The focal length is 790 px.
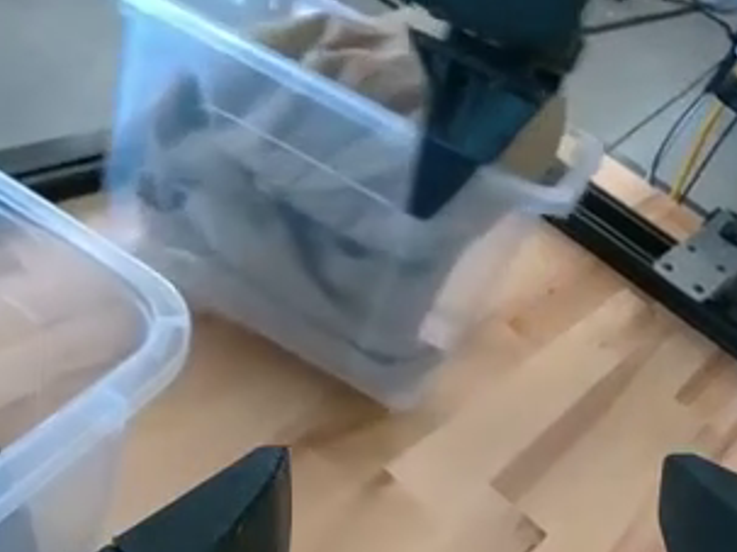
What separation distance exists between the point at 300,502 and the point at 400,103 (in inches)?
8.71

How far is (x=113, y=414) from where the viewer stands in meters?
0.234

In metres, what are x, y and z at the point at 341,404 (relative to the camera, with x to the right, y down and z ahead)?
(-0.017, 0.083, 0.500)

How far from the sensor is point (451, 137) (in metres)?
0.345

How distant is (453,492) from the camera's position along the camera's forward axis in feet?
1.548

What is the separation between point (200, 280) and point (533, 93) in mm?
250

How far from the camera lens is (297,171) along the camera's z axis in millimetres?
421

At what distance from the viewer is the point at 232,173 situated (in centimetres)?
44.1

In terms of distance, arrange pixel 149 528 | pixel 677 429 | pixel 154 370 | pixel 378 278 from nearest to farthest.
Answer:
pixel 149 528 < pixel 154 370 < pixel 378 278 < pixel 677 429

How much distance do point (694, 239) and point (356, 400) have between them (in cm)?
34.9

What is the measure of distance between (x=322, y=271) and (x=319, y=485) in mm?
122

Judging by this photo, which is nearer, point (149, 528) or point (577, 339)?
point (149, 528)

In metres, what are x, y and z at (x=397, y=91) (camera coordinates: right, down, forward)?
(0.016, -0.095, 0.418)

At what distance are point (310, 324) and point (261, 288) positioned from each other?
36 mm

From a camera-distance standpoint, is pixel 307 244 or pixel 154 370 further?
pixel 307 244

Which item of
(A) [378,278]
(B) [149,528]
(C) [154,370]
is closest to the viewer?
(B) [149,528]

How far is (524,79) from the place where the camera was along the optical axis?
1.067 ft

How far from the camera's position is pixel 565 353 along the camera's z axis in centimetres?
62.3

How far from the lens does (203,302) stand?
504 millimetres

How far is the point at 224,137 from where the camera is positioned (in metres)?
0.432

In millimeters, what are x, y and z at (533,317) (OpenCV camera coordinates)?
(138, 35, 648)

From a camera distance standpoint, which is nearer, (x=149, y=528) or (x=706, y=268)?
(x=149, y=528)

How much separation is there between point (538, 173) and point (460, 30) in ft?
0.321
